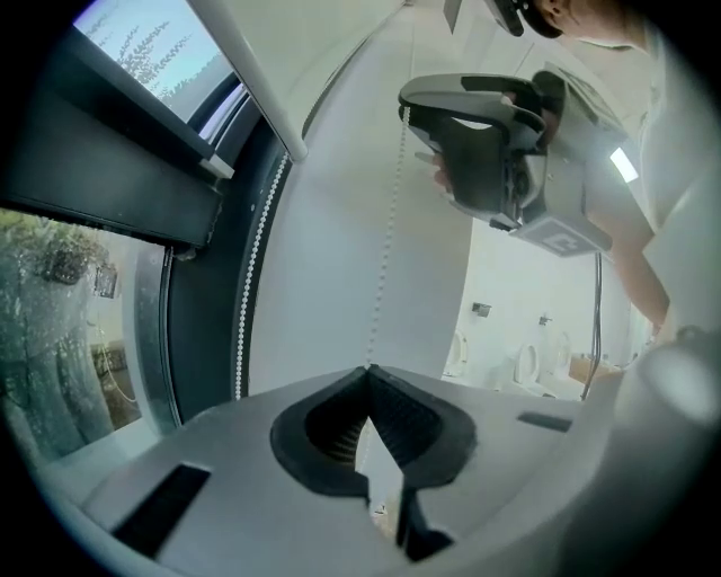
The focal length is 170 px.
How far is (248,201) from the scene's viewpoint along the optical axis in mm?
147

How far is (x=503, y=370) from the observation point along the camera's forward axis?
4.966ft

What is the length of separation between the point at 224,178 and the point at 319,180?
0.11 metres

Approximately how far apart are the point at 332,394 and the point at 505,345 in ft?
7.43

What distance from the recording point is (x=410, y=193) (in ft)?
0.59

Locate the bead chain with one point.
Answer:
(385,248)

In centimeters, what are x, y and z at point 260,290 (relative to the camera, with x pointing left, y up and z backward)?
(11.6, -0.4, -17.8)

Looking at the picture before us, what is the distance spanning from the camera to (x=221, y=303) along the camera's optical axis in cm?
15.0

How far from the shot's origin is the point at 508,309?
1542mm

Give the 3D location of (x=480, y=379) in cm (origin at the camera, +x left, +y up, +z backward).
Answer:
(-131.8, -103.7, -153.6)

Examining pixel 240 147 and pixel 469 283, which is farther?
pixel 469 283

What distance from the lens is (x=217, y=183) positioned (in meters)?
0.14

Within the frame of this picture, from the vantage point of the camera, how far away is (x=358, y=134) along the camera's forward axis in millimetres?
178

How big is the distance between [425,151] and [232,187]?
0.24 m

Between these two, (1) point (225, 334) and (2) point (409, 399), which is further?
(1) point (225, 334)

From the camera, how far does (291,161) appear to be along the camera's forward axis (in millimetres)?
172

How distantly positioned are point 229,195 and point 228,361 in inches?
7.29

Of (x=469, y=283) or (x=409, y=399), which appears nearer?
(x=409, y=399)
